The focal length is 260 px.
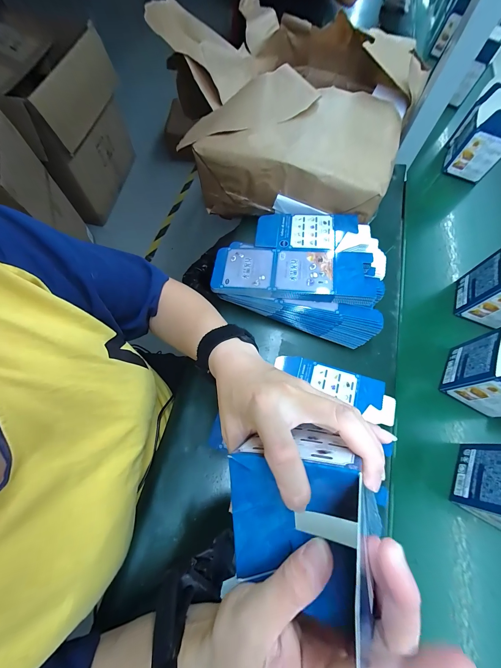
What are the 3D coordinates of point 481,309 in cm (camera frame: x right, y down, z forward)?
(36.9, -3.8, 40.7)

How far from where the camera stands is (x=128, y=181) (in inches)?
51.30

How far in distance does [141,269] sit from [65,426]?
7.08 inches

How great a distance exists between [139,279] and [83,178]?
150.6 centimetres

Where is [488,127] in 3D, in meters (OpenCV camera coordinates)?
(0.445, -0.387, 0.477)

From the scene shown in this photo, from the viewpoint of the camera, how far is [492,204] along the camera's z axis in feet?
1.837

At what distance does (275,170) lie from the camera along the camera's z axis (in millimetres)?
410

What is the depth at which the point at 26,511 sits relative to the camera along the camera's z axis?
0.174 m

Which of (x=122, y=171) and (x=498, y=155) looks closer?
(x=498, y=155)

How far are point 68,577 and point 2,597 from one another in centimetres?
3.5

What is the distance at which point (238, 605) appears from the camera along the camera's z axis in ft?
0.478

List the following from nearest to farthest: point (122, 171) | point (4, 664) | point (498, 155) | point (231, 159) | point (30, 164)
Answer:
point (4, 664) < point (231, 159) < point (498, 155) < point (30, 164) < point (122, 171)

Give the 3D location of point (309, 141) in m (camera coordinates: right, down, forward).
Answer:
(0.098, -0.321, 0.425)

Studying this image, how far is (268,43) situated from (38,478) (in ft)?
2.941

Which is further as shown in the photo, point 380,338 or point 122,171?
point 122,171

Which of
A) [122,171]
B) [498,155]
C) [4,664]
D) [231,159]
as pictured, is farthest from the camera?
[122,171]

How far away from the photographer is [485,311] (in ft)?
1.332

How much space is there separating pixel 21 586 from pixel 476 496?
1.453 feet

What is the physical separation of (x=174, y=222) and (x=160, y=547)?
1383mm

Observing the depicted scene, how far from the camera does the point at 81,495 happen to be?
0.661ft

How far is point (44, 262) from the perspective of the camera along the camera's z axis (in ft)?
0.638

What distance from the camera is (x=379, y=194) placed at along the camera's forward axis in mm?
385
